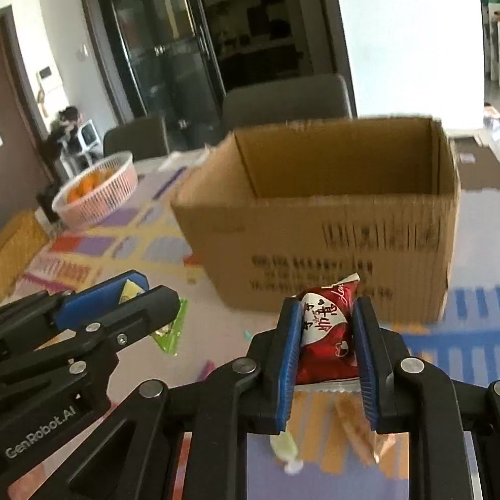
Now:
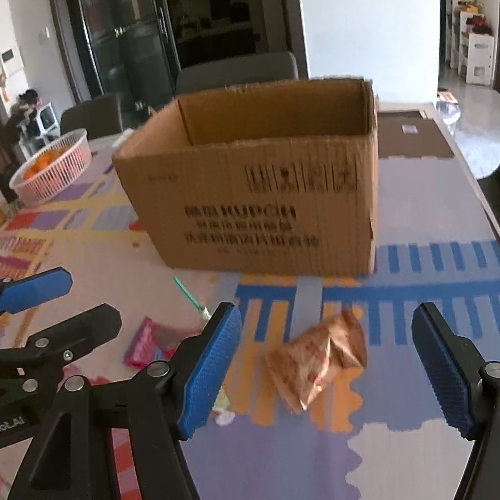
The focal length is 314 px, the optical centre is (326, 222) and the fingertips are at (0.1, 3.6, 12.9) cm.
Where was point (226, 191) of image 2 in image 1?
[299, 245]
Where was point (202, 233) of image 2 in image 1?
[269, 282]
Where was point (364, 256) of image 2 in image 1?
[437, 306]
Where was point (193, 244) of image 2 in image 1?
[259, 291]
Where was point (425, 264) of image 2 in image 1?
[492, 309]
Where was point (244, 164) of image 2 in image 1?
[322, 221]
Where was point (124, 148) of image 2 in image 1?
[182, 190]
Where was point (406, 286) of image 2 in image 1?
[474, 332]
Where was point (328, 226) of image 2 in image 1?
[405, 281]
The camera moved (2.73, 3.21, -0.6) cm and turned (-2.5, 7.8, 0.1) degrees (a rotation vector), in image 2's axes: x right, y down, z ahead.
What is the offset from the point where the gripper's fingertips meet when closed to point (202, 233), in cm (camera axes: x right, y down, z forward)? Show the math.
In image 1: (269, 282)
Lens distortion: small
Without the rotation = (269, 282) rotated by (2.5, -7.8, -0.1) degrees = (224, 270)
Shift in y = 270 − 233 = 37 px
Pixels from centre = 270 − 222 = 48 px
Depth = (focal length × move down − pixels from centre × move ahead) ÷ shift = (314 × 3.21 − 48 × (-0.6)) ÷ 37 = (1007.94 − (-28.8)) ÷ 37 = 1036.74 ÷ 37 = 28.0 cm
Right of the camera ≈ -11.8 cm
Down from the camera ≈ 1.0 cm
From the fingertips = (right, down, depth) − fingertips = (-11.8, 1.0, 28.0) − (0.1, 3.6, 12.9) = (-11.9, -2.6, 15.1) cm
Would closing now pinch that exact spot? no
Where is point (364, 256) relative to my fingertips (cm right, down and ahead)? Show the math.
In image 1: (437, 306)
Lens distortion: too large to triangulate
Estimated depth ≈ 27.7 cm
Right of the camera = (x − centre x) × depth ÷ focal length = (364 − 326) × 27.7 ÷ 314 = 3.4 cm
Down from the camera = (y − centre y) × depth ÷ focal length = (256 − 222) × 27.7 ÷ 314 = 3.0 cm
From the fingertips = (right, down, depth) − fingertips = (3.4, 3.0, 27.7) − (0.1, 3.6, 12.9) = (3.3, -0.6, 14.8) cm
Would closing now pinch that exact spot? no
